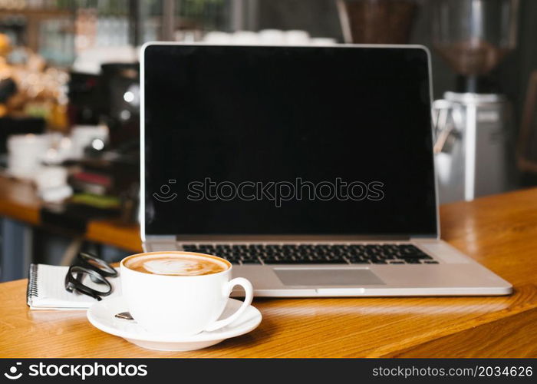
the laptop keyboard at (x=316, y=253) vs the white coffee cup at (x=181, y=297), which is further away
the laptop keyboard

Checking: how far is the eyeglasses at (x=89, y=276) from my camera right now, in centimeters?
120.6 cm

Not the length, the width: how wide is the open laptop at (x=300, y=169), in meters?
0.290 m

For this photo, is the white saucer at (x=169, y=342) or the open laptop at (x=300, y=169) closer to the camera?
the white saucer

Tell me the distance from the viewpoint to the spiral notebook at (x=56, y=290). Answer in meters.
1.153 m

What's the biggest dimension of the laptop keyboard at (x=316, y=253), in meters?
0.274 m

